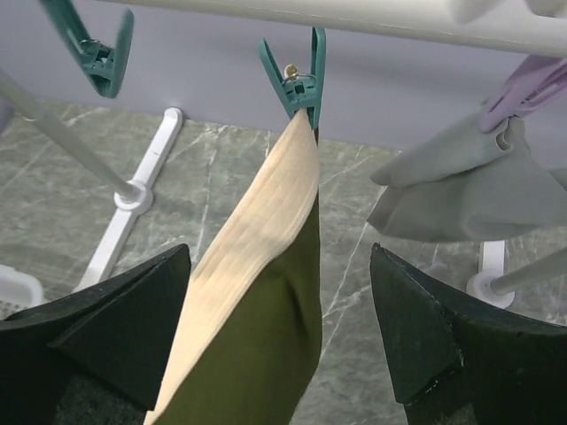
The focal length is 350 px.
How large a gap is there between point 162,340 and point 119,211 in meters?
0.533

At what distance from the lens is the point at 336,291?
538 mm

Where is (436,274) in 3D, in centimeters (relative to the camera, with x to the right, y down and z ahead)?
(22.8, 9.9, 53.9)

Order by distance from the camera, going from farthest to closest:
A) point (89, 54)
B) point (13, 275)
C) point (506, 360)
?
point (13, 275)
point (89, 54)
point (506, 360)

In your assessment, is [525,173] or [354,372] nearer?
[525,173]

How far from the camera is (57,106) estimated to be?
2.334 ft

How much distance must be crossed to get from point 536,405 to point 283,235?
0.170 meters

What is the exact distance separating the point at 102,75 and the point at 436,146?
222 millimetres

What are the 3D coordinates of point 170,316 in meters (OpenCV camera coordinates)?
(-0.044, 0.039, 0.126)

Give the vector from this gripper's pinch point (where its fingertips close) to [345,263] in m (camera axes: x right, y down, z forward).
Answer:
(0.094, 0.065, 0.404)

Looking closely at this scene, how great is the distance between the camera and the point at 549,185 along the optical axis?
0.229m

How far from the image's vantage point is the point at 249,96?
0.587 meters

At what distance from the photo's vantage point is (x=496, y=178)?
0.241 metres

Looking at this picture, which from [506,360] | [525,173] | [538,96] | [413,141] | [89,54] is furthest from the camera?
[413,141]

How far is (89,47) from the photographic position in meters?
0.156

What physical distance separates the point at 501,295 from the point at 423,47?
349 millimetres

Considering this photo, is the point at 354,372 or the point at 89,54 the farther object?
the point at 354,372

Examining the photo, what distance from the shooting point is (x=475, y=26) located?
0.429 ft

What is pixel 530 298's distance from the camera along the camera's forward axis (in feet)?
1.694

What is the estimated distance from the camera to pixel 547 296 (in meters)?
0.517

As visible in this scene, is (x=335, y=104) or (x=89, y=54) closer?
(x=89, y=54)

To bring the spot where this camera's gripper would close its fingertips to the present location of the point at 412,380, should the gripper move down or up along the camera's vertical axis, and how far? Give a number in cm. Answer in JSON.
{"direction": "down", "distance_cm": 2.9}

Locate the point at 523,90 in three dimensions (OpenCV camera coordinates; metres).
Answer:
(0.132, -0.068, 0.195)

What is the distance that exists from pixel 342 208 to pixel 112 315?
52.1 centimetres

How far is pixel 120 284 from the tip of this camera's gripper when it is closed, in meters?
0.067

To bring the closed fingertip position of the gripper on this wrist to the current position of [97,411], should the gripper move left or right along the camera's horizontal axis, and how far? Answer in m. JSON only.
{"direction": "left", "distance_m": 0.041}

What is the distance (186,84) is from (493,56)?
0.460 metres
